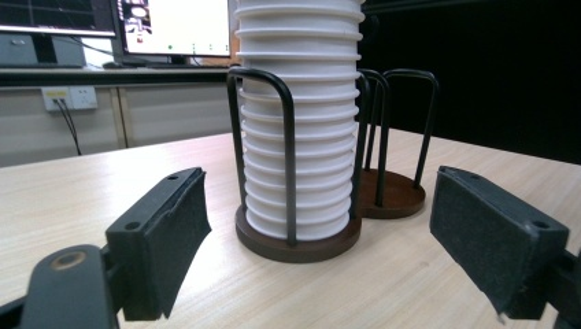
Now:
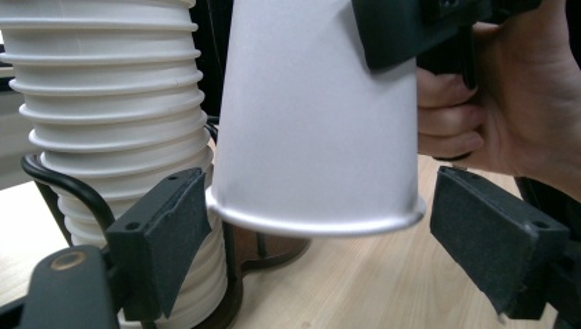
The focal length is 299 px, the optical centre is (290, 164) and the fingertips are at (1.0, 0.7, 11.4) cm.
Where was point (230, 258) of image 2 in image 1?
[354, 199]
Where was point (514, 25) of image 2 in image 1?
out of view
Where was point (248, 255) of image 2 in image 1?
[367, 204]
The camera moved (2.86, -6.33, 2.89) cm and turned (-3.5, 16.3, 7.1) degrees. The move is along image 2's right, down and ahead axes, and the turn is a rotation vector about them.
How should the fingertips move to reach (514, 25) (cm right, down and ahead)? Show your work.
Same point in image 1: out of view, so can't triangulate
Depth by eye ≈ 13.7 cm
Right of the camera ≈ 10.4 cm
Down from the camera ≈ -6.5 cm
From the fingertips = (right, down, depth) - fingertips = (10.4, -6.5, 13.7) - (1.0, 0.7, 11.4) = (9.4, -7.2, 2.3) cm
Would the fingertips close on that exact spot? no
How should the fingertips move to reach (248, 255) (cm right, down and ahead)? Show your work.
Same point in image 1: (367, 204)
Lens distortion: small
Without the rotation = (367, 204) rotated by (3.5, -16.3, -7.1) degrees = (283, 180)
Disparity in y = 180 - 255 = -75 px
Pixels from centre = 180 - 164 = 16 px
Depth = (focal length · move down - pixels from centre · move ahead) / disparity = (299 · (-6.33) - 16 · 2.89) / (-75) = (-1892.67 - 46.24) / (-75) = -1938.91 / (-75) = 25.9 cm
Right of the camera = (x - centre x) · depth / focal length = (248 - 290) · 25.9 / 299 = -3.6 cm
Down from the camera = (y - centre y) · depth / focal length = (255 - 164) · 25.9 / 299 = 7.9 cm
From the fingertips = (right, down, depth) - fingertips = (-3.6, 7.9, 25.9) - (1.0, 0.7, 11.4) = (-4.6, 7.2, 14.5) cm
Would the fingertips close on that exact spot? no
